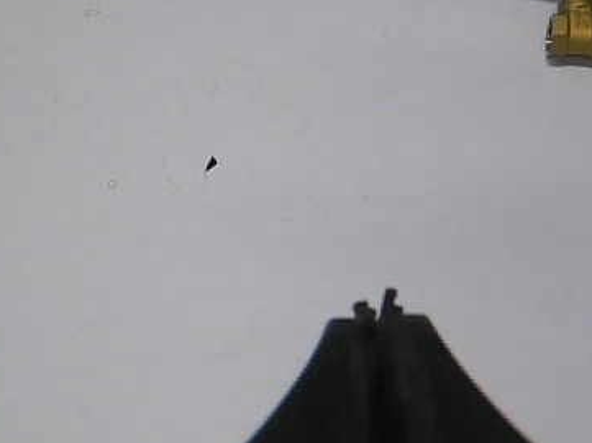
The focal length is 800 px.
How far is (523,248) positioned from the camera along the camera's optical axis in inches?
15.37

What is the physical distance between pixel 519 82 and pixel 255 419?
0.801 feet

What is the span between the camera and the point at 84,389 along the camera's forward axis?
1.203 ft

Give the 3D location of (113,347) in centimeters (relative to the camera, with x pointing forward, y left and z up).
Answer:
(37.8, 8.2, -5.6)

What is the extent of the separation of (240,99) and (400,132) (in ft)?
0.313

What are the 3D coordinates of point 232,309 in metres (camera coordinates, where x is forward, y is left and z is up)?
(0.385, 0.030, -0.041)

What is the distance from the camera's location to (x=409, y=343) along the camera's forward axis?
0.362 ft

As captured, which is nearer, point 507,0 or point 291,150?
point 291,150

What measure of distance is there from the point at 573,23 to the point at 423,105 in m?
0.100

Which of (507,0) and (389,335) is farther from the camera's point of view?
(507,0)

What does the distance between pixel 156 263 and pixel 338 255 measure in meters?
0.089

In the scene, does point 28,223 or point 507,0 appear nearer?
point 28,223

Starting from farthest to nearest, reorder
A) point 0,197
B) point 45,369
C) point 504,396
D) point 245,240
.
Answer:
point 0,197 > point 245,240 > point 45,369 > point 504,396

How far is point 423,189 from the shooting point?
0.417 metres

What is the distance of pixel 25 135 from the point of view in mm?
458

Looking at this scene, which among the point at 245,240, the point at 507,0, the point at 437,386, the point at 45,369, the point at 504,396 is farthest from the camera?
the point at 507,0

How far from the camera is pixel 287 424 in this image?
0.297ft

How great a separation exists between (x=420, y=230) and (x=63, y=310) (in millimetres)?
175

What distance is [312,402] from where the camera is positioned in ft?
0.316

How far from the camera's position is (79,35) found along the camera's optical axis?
50.5 cm

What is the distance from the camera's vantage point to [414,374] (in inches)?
3.97

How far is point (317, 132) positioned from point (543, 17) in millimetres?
167

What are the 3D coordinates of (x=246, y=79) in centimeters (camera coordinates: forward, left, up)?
(47.3, 2.9, 8.3)
